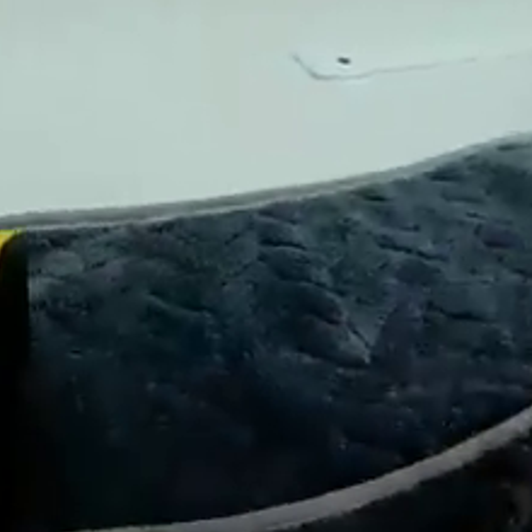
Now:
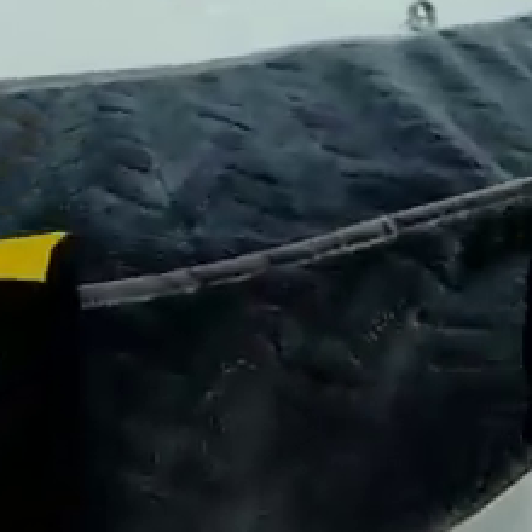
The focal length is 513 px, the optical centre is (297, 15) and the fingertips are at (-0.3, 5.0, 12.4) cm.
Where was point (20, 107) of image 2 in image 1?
[165, 243]
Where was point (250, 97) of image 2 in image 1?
[425, 218]
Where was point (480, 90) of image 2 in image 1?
out of view
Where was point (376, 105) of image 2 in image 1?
out of view
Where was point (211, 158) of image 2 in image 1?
[403, 297]
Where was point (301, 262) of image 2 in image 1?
[526, 408]
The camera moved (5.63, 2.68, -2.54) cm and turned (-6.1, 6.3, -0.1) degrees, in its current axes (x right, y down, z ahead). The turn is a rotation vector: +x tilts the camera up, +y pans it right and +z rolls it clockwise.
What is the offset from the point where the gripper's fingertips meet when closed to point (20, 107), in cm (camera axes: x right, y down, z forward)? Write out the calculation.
In image 1: (165, 243)
Lens distortion: too large to triangulate
Estimated depth ≈ 21.2 cm
Right of the camera ≈ -12.9 cm
Down from the camera ≈ 4.3 cm
Offset = (right, down, depth) - fingertips = (-12.9, 4.3, 21.2) - (-0.3, 5.0, 12.4) = (-12.6, -0.7, 8.8) cm
Between the fingers? no
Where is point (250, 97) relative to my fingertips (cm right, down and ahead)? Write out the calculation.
In image 1: (425, 218)
Lens distortion: too large to triangulate
Estimated depth ≈ 24.9 cm
Right of the camera = (x - centre x) · depth / focal length = (250 - 297) · 24.9 / 513 = -2.3 cm
Down from the camera = (y - centre y) · depth / focal length = (97 - 15) · 24.9 / 513 = 4.0 cm
Offset = (right, down, depth) - fingertips = (-2.3, 4.0, 24.9) - (-0.3, 5.0, 12.4) = (-2.0, -1.0, 12.5) cm
Between the fingers? no
